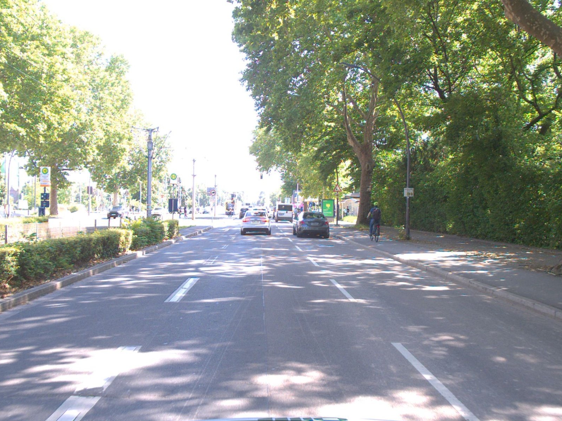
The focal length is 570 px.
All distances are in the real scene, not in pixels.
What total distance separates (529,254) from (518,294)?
9.29 meters

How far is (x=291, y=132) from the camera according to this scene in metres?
40.2

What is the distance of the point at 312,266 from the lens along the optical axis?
15733 mm

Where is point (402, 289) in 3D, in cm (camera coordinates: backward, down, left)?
(-1153, 153, -246)

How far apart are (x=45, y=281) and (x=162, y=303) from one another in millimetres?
3686

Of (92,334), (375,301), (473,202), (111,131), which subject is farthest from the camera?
(111,131)

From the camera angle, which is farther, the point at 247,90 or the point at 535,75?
the point at 247,90

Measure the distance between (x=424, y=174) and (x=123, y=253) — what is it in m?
23.9

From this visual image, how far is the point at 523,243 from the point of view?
23.3 m

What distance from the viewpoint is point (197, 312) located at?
8.43 m

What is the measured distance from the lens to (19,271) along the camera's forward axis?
10.4m

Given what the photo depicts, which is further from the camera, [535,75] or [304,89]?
[304,89]

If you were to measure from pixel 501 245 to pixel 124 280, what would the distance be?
17.5m

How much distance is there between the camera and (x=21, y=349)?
629 centimetres

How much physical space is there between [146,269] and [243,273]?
2.96 meters

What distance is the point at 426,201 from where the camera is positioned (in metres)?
34.0

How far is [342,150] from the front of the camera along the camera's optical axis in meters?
54.7

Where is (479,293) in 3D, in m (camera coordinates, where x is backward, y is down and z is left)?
(-11.53, 1.60, -4.00)

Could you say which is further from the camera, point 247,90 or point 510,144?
point 247,90

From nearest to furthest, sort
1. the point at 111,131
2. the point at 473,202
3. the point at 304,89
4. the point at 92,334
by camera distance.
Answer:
the point at 92,334 → the point at 473,202 → the point at 304,89 → the point at 111,131

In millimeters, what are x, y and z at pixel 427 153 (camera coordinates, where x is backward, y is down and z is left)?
(-38429, -3669, -9916)

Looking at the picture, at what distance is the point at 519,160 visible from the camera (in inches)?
908

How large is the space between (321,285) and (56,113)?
3636 cm
